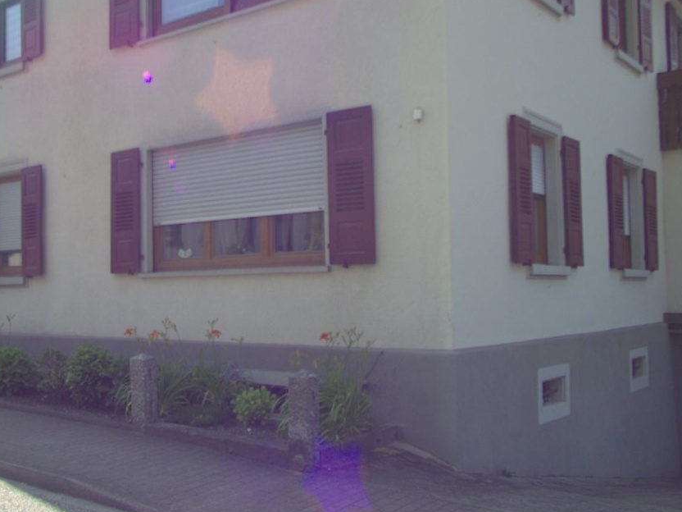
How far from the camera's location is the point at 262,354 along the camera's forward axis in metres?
8.57

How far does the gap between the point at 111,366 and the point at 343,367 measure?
270cm

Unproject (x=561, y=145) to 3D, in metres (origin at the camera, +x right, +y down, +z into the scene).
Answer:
(2.48, -1.24, 10.12)

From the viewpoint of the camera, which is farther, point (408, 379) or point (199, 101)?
point (199, 101)

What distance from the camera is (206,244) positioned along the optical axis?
974 centimetres

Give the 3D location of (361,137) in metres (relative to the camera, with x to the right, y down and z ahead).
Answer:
(0.17, -1.11, 8.01)

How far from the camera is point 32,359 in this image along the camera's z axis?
380 inches

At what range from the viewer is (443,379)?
751cm

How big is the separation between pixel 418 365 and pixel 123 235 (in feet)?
13.4

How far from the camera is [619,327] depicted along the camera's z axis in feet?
38.5

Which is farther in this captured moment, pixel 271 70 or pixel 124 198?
pixel 124 198

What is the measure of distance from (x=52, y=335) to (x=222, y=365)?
3.13m

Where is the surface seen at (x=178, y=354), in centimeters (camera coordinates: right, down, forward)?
(-187, 110, 921)

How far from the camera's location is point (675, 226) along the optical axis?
1435cm

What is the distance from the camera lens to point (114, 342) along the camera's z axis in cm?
977

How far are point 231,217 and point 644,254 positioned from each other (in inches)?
273

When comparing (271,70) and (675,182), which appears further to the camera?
(675,182)

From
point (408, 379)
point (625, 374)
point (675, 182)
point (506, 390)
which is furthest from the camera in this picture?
point (675, 182)

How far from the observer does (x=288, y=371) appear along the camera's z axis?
841 centimetres

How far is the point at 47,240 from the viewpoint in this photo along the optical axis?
34.8ft

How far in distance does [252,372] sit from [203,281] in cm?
124

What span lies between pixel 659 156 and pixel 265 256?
798 cm

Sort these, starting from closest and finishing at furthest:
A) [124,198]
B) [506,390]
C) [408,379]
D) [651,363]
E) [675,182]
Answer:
[408,379], [506,390], [124,198], [651,363], [675,182]
